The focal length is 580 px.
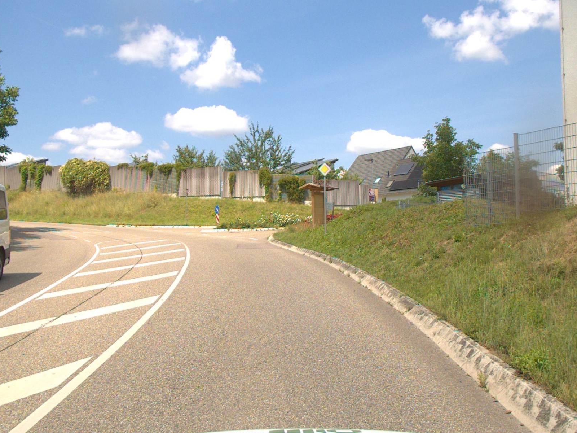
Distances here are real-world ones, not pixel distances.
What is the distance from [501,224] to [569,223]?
2841 mm

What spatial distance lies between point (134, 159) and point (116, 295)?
6916 cm

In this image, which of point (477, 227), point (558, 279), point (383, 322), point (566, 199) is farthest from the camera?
point (477, 227)

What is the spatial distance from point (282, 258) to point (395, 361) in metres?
14.2

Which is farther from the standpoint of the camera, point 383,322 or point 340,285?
point 340,285

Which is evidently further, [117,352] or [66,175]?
[66,175]

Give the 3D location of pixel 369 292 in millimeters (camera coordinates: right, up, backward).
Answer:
(1645, -1471, -11893)

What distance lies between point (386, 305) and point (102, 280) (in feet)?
24.4

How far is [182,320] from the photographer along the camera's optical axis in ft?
28.8

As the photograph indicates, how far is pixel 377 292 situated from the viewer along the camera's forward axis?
1150 centimetres

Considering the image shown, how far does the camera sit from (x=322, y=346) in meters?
7.04

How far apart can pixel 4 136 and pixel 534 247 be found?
43.5 m

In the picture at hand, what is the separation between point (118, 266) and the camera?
1839 centimetres

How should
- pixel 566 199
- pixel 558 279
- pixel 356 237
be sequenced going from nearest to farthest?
pixel 558 279
pixel 566 199
pixel 356 237

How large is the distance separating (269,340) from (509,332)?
9.48 feet

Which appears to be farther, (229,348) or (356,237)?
(356,237)

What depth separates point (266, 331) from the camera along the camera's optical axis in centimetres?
808

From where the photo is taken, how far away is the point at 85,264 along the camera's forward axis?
19294 mm

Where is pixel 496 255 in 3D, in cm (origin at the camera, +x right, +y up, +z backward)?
(348, -62, -975)

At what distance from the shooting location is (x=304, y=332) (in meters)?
7.88

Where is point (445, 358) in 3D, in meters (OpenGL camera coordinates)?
(1.75, -1.51, -6.51)

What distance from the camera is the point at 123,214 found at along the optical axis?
6193cm

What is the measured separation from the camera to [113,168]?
71689mm
